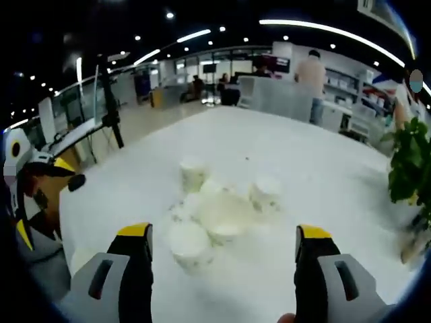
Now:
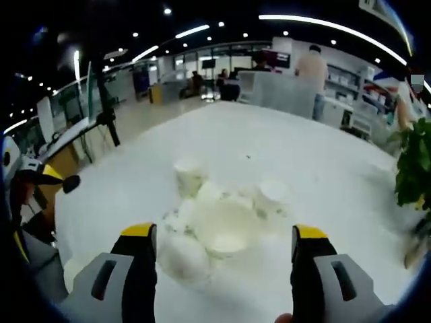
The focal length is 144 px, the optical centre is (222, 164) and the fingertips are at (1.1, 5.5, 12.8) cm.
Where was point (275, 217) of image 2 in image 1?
[269, 209]
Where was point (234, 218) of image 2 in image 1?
[233, 209]
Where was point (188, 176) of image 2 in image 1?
[193, 173]
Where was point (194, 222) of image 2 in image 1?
[198, 212]
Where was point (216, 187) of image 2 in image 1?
[217, 183]
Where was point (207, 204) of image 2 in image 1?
[210, 197]
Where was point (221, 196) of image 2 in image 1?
[221, 191]
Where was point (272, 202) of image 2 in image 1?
[266, 195]
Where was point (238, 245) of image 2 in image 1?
[235, 230]
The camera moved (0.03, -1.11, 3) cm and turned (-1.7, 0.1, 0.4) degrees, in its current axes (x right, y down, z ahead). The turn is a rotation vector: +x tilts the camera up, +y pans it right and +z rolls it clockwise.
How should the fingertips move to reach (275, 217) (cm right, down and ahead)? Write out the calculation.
Same point in image 1: (269, 209)
Lens distortion: too large to triangulate
Estimated depth ≈ 19.4 cm
Right of the camera ≈ 7.9 cm
Down from the camera ≈ 8.0 cm
From the fingertips = (right, down, depth) − fingertips = (7.9, 8.0, 19.4) − (1.1, 5.5, 12.8) = (6.8, 2.5, 6.6) cm
Between the fingers? no
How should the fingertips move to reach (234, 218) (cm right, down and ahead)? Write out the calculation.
Same point in image 1: (233, 209)
Lens distortion: too large to triangulate
Estimated depth ≈ 19.1 cm
Right of the camera ≈ 1.7 cm
Down from the camera ≈ 7.7 cm
From the fingertips = (right, down, depth) − fingertips = (1.7, 7.7, 19.1) − (1.1, 5.5, 12.8) = (0.6, 2.2, 6.3) cm
Between the fingers? no
